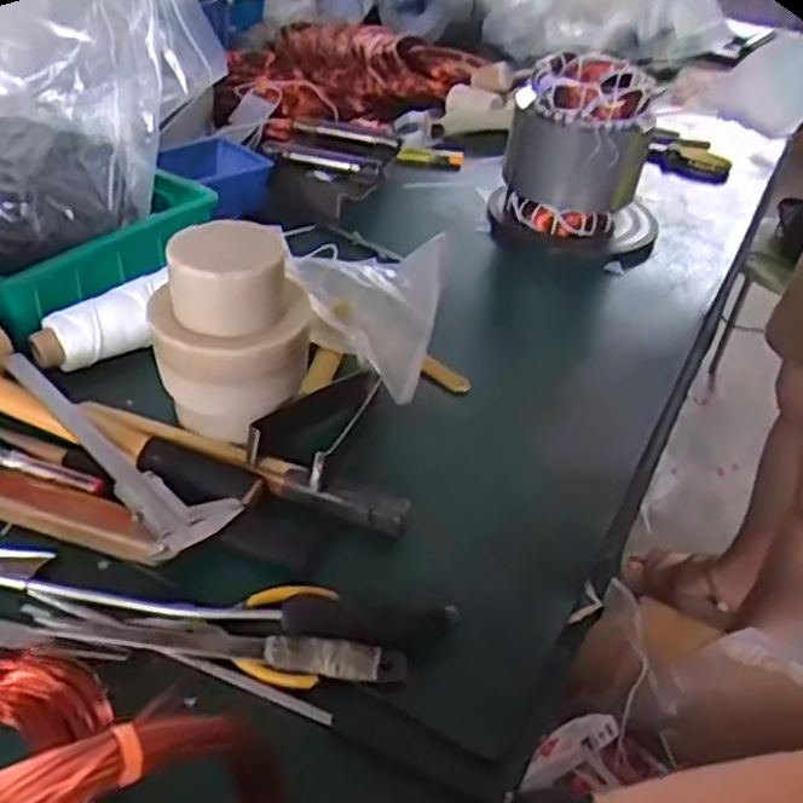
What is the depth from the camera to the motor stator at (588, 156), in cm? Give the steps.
Edges: (579, 51), (579, 239)
Physical size parallel to the image plane ≈ 21.0 cm
Apparent size = 239 − 51 = 188 px
Focal length ≈ 850 px
Depth = focal length × physical size / apparent size = 850 × 21.0 / 188 = 94.9 cm
